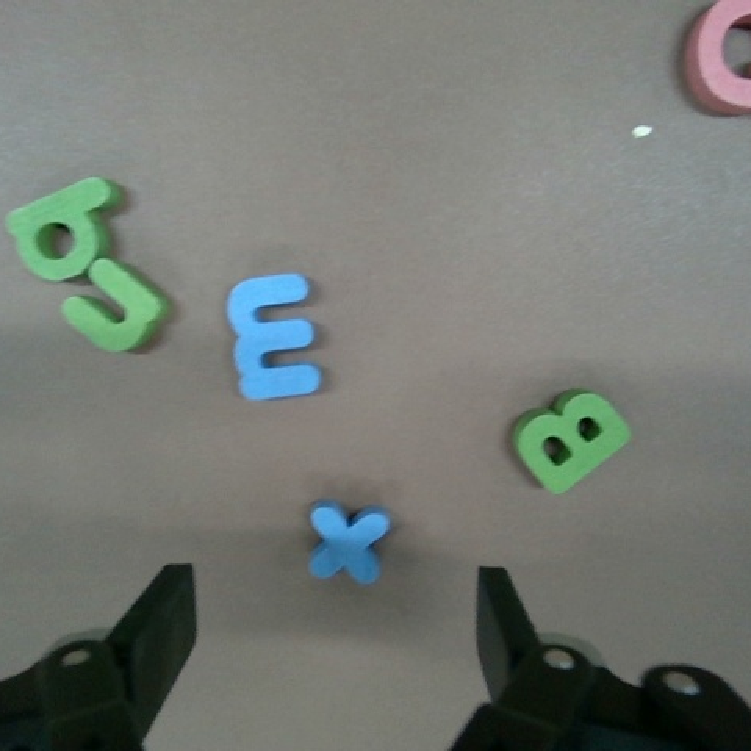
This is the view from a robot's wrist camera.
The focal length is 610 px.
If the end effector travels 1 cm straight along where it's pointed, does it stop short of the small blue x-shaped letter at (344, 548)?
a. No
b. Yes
b
